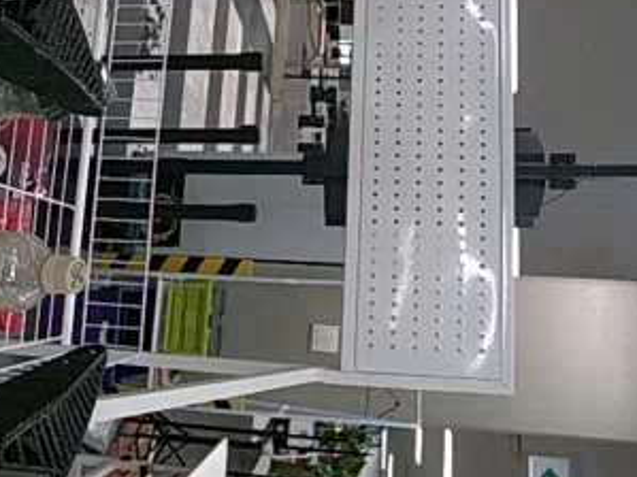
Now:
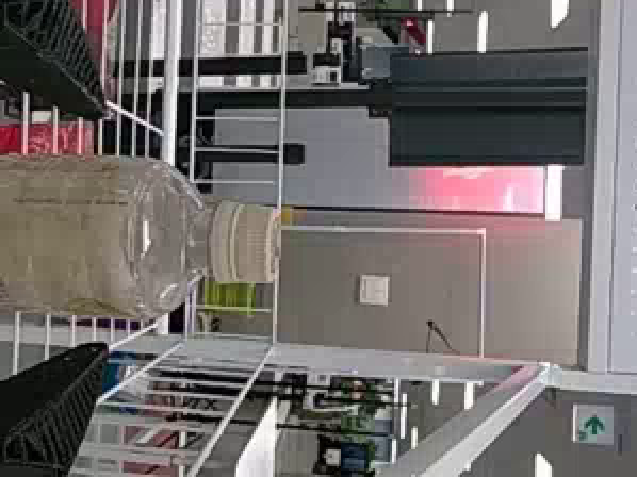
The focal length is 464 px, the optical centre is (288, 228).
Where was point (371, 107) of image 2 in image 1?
[305, 175]
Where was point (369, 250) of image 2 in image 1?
[321, 301]
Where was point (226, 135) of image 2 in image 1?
[194, 196]
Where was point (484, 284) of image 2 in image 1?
hidden
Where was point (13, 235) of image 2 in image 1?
out of view
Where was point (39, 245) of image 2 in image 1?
out of view
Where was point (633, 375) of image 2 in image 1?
[370, 374]
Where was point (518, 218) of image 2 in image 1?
hidden
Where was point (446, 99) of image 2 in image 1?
hidden
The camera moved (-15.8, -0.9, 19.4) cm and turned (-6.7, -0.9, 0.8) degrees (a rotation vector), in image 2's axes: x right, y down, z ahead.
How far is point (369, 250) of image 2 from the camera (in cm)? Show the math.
Same point in image 1: (321, 301)
Lens distortion: small
With the camera's turn undone = (321, 301) rotated by (6.7, 0.9, -0.8) degrees = (329, 246)
Disparity in x = 329 - 369 = -40 px
Pixels from centre = 329 - 288 = 41 px
Depth = (focal length * move right - pixels from centre * move ahead) / disparity = (464 * (-15.8) - 41 * 19.4) / (-40) = (-7331.2 - 795.4) / (-40) = -8126.6 / (-40) = 203.2 cm
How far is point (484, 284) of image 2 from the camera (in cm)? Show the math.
Same point in image 1: hidden, so can't triangulate
Estimated depth ~ 189.5 cm
